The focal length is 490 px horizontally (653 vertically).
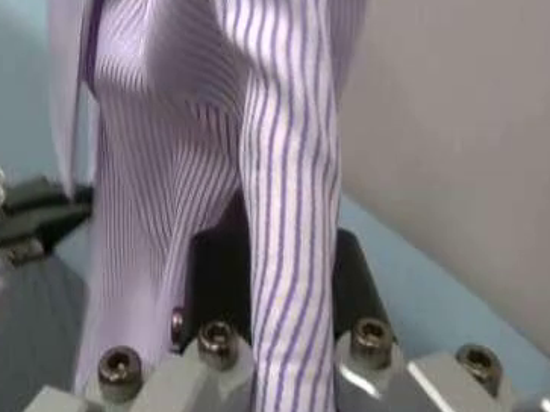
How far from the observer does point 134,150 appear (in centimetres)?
16.7

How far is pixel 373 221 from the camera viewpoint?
0.74m

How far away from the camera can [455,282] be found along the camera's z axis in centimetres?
70.9

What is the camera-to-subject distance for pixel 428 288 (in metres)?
0.70
